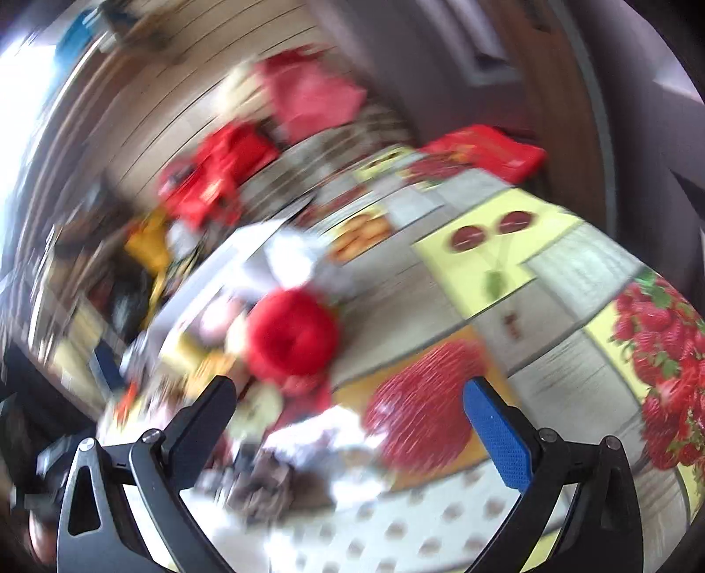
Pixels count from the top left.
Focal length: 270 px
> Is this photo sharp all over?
No, much of it is blurry, especially toward the left side and the background.
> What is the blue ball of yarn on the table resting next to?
The yarn-like ball is red, not blue.
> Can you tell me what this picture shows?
A two-fingered gripper is held over a table with a fruit-patterned covering, with a fuzzy red ball, a cluttered pile of items and some red bags or wrappings around it.
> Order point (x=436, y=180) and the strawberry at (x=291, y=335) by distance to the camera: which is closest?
strawberry at (x=291, y=335)
